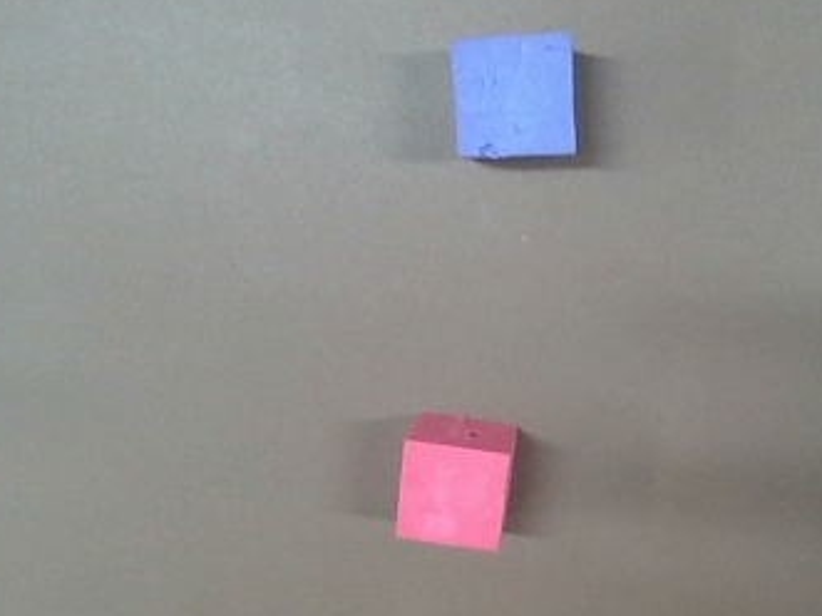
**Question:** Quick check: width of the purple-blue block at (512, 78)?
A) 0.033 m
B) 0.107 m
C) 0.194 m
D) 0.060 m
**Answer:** D) 0.060 m

